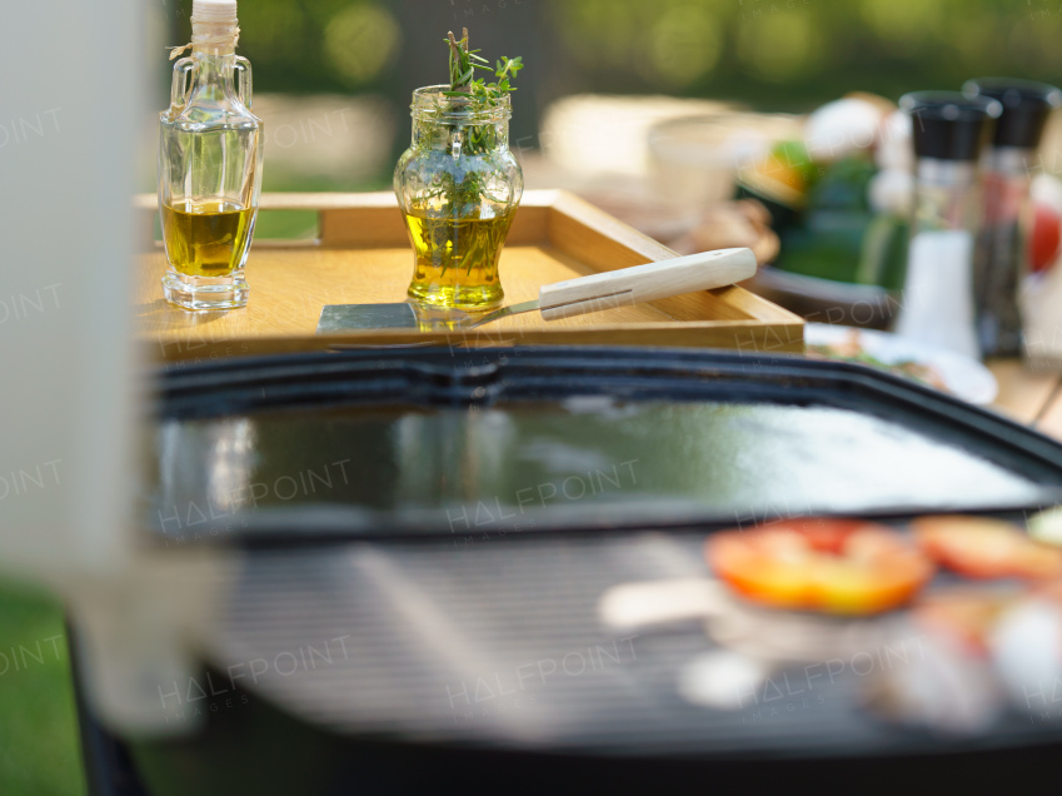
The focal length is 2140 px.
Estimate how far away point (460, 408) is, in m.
1.070
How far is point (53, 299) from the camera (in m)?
0.752
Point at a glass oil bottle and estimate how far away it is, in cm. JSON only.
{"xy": [208, 163], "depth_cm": 122.7}
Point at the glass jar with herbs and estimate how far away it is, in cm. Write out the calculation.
Location: (462, 180)
Opposite edges: (452, 306), (468, 34)
Size in pixels = √((468 - 452)² + (306 - 34)²) = 272 px
Real size ≈ 16.0 cm
Distance from the camera = focal length · real size / size in pixels = 2140 · 16.0 / 272 = 125.9 cm
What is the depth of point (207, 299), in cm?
123.6
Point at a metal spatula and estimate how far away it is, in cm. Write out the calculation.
Location: (562, 294)
Opposite edges: (315, 331), (754, 265)
Size in pixels = √((754 - 315)² + (331 - 265)²) = 444 px
Real size ≈ 25.7 cm
Distance from the camera = focal length · real size / size in pixels = 2140 · 25.7 / 444 = 123.9 cm
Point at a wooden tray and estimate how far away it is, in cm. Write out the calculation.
Location: (388, 268)
Opposite edges: (138, 282), (801, 321)
Size in pixels = √((801 - 138)² + (321 - 282)²) = 664 px
Real size ≈ 40.8 cm
Distance from the camera = focal length · real size / size in pixels = 2140 · 40.8 / 664 = 131.5 cm
